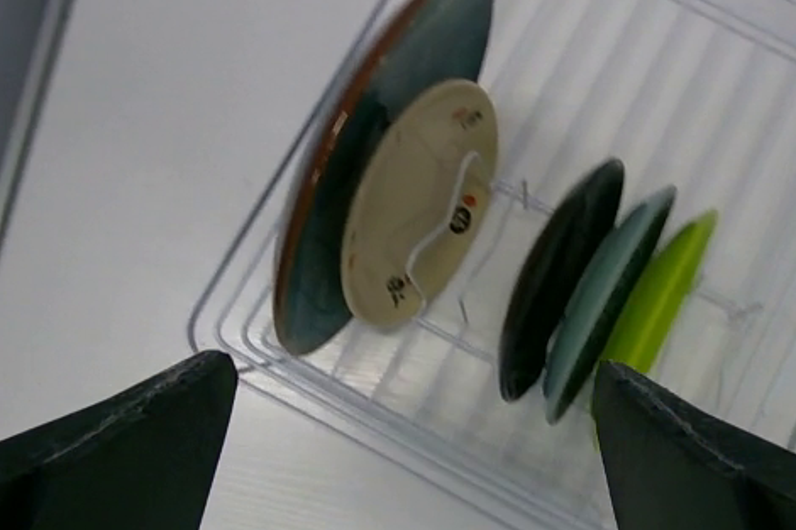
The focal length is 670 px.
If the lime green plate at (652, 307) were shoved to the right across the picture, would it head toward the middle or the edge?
the edge
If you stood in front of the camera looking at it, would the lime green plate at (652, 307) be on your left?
yes
